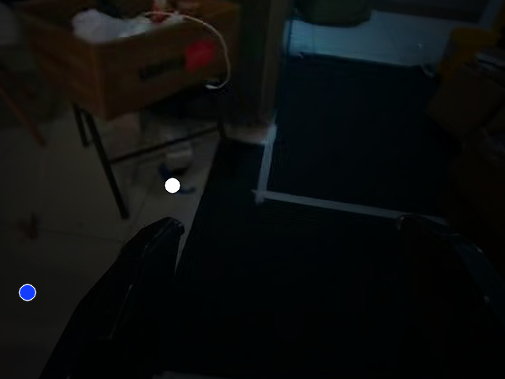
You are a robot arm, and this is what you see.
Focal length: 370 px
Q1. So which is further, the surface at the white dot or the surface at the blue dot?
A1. the surface at the white dot

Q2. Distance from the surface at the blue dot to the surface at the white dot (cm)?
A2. approximately 50.1 centimeters

